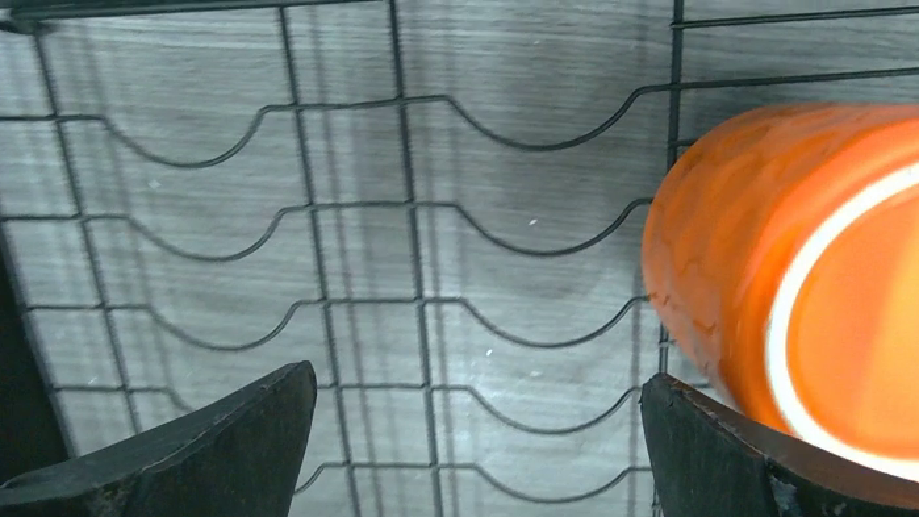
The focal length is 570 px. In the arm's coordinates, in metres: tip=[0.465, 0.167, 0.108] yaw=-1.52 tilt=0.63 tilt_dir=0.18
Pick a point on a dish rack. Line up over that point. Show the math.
Dish rack: at (476, 516)
Where the gripper would land: (498, 304)
Gap right in the image ≈ -0.010 m
Gap up in the image ≈ -0.105 m
Image right, in the arm's axes = (cos(yaw), sin(yaw)) = (cos(-1.52), sin(-1.52)) = (0.051, -0.999)
Image up, in the arm's axes = (-sin(yaw), cos(yaw)) = (0.999, 0.051)
Move = gap right * image right + gap up * image up = -0.010 * (0.051, -0.999) + (-0.105) * (0.999, 0.051) = (-0.105, 0.005) m
Goal = tip + move = (0.465, 0.167) + (-0.105, 0.005) = (0.360, 0.172) m
Length of the move = sqrt((-0.105)^2 + 0.005^2) = 0.105 m
Lined up to begin with (within 0.02 m)? 0.105 >= 0.02, so no
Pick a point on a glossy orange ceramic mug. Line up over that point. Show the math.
Glossy orange ceramic mug: at (840, 255)
Where the gripper would land: (498, 304)
Gap right in the image ≈ 0.076 m
Gap up in the image ≈ 0.038 m
Image right, in the arm's axes = (cos(yaw), sin(yaw)) = (cos(-1.52), sin(-1.52)) = (0.051, -0.999)
Image up, in the arm's axes = (-sin(yaw), cos(yaw)) = (0.999, 0.051)
Move = gap right * image right + gap up * image up = 0.076 * (0.051, -0.999) + 0.038 * (0.999, 0.051) = (0.042, -0.074) m
Goal = tip + move = (0.465, 0.167) + (0.042, -0.074) = (0.507, 0.093) m
Length of the move = sqrt(0.042^2 + (-0.074)^2) = 0.085 m
Lined up to begin with (within 0.02 m)? 0.085 >= 0.02, so no
